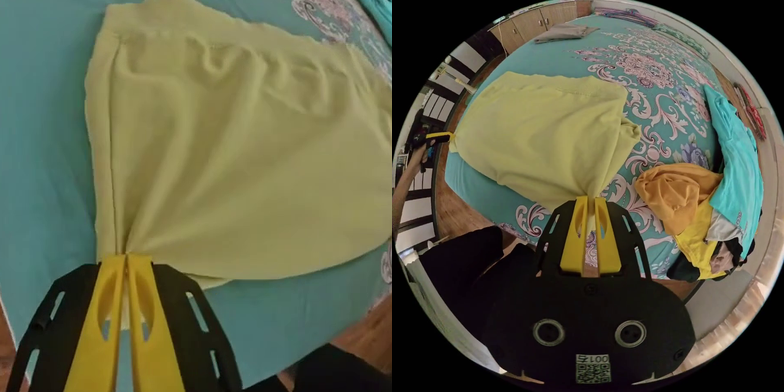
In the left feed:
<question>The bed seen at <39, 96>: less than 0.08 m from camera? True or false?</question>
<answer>false</answer>
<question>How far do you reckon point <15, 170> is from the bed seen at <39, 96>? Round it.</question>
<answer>about 0.07 m</answer>
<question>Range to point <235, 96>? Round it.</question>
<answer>about 0.21 m</answer>
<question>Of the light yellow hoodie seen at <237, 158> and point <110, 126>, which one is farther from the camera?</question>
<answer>the light yellow hoodie seen at <237, 158></answer>
